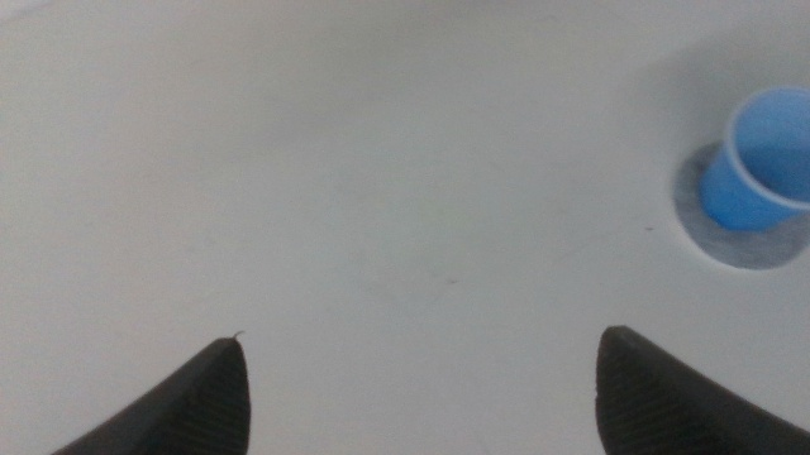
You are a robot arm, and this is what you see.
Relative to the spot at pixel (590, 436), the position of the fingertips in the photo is higher.
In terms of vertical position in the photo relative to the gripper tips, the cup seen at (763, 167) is further up.
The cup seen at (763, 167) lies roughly 34 cm from the fingertips.
